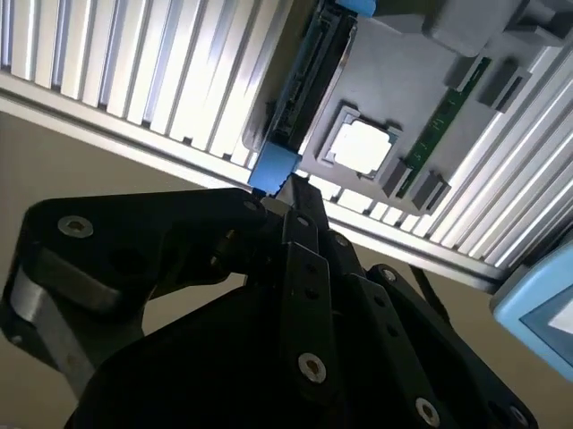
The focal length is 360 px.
Prompt: closest to cam between the spot at pixel <330, 311> and the spot at pixel <395, 74>?
Response: the spot at pixel <330, 311>

Prompt: closest to cam between the spot at pixel <422, 56> and the spot at pixel <267, 212>?
Response: the spot at pixel <267, 212>

Prompt: closest to cam between the spot at pixel <53, 335> and the spot at pixel <236, 173>?
Response: the spot at pixel <53, 335>

Prompt: I'd like the distance from the camera to the spot at pixel <291, 231>.
Response: 11.3cm

Prompt: What is the true 3D distance from the spot at pixel <395, 74> to the spot at pixel <291, 231>?
Response: 24.6cm

